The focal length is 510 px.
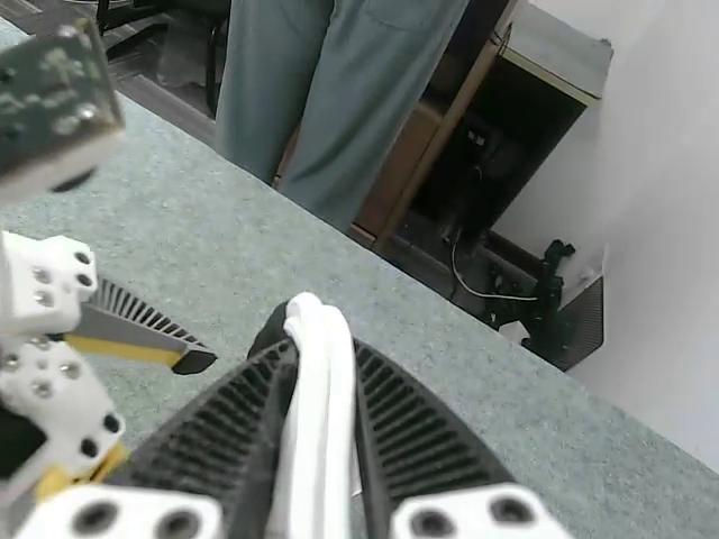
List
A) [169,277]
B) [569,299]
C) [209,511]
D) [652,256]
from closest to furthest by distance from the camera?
[209,511]
[169,277]
[652,256]
[569,299]

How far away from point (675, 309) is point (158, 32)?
6.686 feet

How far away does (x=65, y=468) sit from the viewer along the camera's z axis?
14.1cm

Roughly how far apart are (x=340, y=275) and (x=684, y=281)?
978 mm

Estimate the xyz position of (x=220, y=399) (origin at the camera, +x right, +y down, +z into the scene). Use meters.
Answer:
(-0.027, 0.027, 0.102)

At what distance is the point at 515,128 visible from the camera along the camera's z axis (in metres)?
1.773

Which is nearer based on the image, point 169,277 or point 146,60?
point 169,277

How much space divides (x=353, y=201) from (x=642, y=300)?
30.69 inches

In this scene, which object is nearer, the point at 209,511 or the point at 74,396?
the point at 209,511

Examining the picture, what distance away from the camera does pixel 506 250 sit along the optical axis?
2.012 m

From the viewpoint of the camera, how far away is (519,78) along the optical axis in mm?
1667

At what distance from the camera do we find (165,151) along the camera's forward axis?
59.1 centimetres

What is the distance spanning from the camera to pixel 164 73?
1888 millimetres

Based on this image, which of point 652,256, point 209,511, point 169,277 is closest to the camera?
point 209,511

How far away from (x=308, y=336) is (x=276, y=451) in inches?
1.16

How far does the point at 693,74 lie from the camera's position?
152.5cm

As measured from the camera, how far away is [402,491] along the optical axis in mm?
84

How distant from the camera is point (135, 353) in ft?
0.713

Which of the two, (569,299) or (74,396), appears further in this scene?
(569,299)

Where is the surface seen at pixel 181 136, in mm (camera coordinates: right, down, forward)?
(-208, -155, 617)

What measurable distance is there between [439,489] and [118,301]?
16.4 centimetres

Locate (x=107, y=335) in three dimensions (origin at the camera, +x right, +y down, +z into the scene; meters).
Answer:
(-0.098, 0.028, 0.204)
